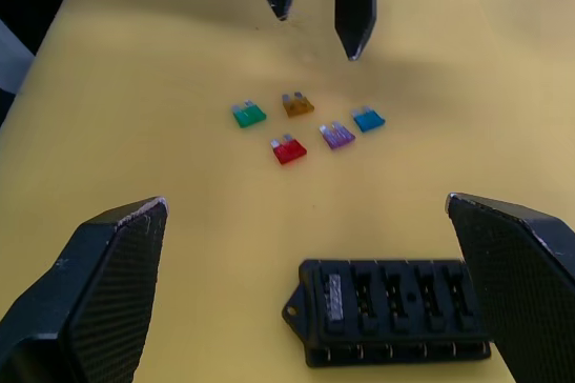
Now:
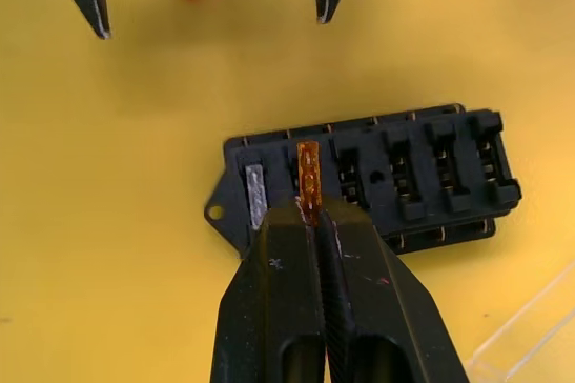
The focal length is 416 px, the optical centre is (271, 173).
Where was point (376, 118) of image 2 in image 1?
[407, 261]
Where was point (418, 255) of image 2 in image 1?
[436, 365]
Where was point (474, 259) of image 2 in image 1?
[476, 374]
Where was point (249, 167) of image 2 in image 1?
[331, 276]
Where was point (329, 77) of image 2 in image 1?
[373, 229]
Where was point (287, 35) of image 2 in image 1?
[346, 198]
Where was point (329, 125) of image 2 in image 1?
[375, 261]
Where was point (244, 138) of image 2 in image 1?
[318, 260]
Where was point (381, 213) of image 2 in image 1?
[414, 322]
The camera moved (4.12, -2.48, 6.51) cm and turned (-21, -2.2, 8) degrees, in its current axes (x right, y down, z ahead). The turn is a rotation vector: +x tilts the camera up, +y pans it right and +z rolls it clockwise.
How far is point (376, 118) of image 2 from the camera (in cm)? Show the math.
Match in image 1: (407, 261)
Lens distortion: small
With the camera's turn undone = (407, 261) rotated by (21, 2.2, -8) degrees = (425, 86)
Parallax in x = 425 - 376 = 49 px
Pixels from centre = 425 - 271 = 154 px
Depth = (focal length × move right - pixels from centre × move ahead) / parallax = (416 × 4.12 - 154 × 6.51) / 49 = (1713.92 - 1002.54) / 49 = 711.38 / 49 = 14.5 cm
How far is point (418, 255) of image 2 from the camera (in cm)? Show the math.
Match in image 1: (436, 365)
Lens distortion: small
With the camera's turn undone = (436, 365) rotated by (21, 2.2, -8) degrees = (454, 179)
Parallax in y = 179 - 255 = -76 px
Pixels from centre = 179 - 173 = 6 px
Depth = (focal length × move down - pixels from centre × move ahead) / parallax = (416 × (-2.48) - 6 × 6.51) / (-76) = (-1031.68 - 39.06) / (-76) = -1070.74 / (-76) = 14.1 cm
